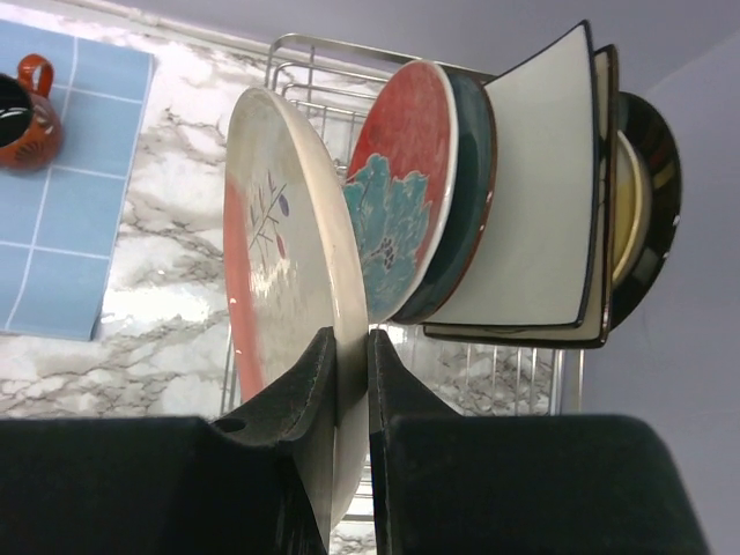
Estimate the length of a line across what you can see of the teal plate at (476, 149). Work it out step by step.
Real size ≈ 16.9 cm
Edge pixels: (428, 316), (482, 87)
Apparent size = √((482 - 428)² + (316 - 87)²) = 235 px
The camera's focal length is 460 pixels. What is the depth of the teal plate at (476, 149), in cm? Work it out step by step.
Distance from the camera = focal length × real size / apparent size = 460 × 16.9 / 235 = 33.1 cm
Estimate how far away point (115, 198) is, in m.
0.455
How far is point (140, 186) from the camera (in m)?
0.461
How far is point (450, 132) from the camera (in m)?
0.298
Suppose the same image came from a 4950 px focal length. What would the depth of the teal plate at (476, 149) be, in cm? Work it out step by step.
Distance from the camera = focal length × real size / apparent size = 4950 × 16.9 / 235 = 356.0 cm
